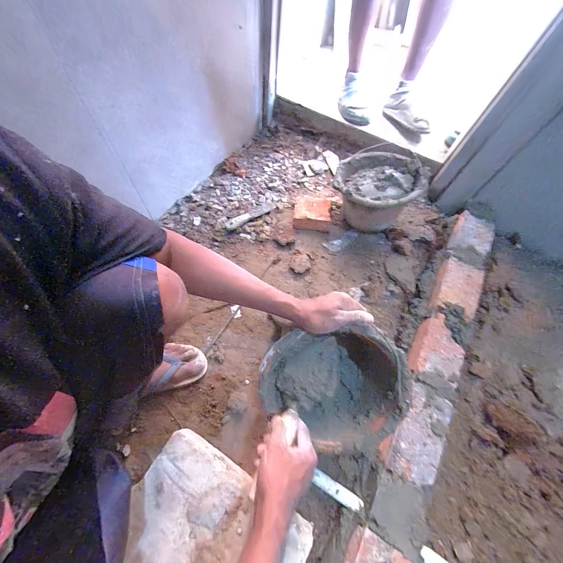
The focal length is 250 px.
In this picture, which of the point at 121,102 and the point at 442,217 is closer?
the point at 121,102

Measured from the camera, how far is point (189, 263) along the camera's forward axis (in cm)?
37.9

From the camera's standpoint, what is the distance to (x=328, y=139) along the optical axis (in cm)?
102.5

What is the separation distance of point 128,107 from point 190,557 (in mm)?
898

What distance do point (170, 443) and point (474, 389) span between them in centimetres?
71.3

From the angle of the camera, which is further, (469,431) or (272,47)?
(272,47)

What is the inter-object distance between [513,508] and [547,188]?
0.848m

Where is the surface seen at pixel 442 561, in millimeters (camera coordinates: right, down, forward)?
(299, 520, 460)

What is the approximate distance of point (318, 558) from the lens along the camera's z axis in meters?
0.480

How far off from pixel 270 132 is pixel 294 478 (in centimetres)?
119.0

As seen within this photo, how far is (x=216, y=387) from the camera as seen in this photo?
1.937ft

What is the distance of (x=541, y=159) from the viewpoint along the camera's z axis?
0.708 meters

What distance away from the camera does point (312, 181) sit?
949 mm

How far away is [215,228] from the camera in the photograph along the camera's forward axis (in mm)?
808

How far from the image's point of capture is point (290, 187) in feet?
3.029

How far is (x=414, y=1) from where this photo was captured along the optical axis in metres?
1.282

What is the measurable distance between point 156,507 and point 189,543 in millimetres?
81

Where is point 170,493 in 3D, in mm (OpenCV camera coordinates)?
(-195, 375, 437)

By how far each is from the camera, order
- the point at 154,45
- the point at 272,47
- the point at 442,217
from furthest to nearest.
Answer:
1. the point at 442,217
2. the point at 272,47
3. the point at 154,45

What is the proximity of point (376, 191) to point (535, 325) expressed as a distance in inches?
24.16

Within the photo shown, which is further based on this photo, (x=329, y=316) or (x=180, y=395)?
(x=180, y=395)

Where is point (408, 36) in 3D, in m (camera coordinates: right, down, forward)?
(0.681, -1.308, 1.321)

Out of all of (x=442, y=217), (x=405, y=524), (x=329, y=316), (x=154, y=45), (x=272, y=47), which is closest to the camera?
(x=329, y=316)
